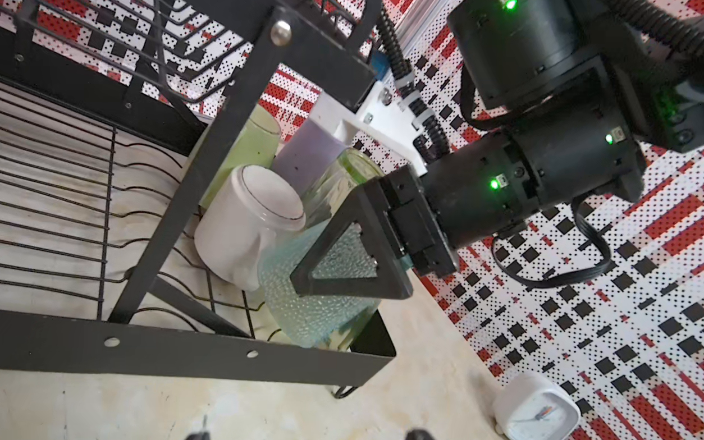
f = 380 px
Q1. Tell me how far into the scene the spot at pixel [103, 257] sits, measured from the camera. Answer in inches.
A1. It's about 10.9in away.

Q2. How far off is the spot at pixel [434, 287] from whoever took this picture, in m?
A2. Approximately 0.780m.

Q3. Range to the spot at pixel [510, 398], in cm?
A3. Maybe 54.0cm.

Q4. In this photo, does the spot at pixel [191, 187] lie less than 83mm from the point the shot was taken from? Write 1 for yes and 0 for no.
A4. 0

